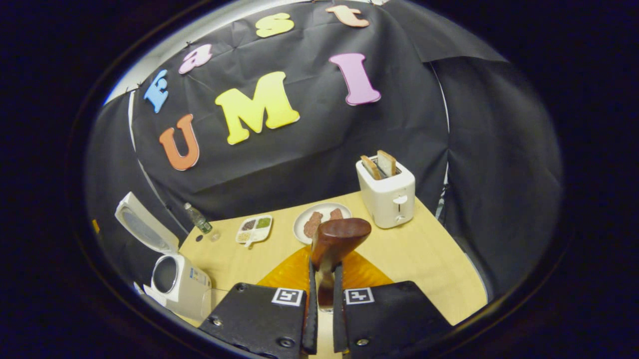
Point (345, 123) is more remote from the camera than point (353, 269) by 0.55 m.
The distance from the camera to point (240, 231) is 0.58 m.
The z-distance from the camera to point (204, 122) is 0.58 m.
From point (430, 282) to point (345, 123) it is 0.70 m.
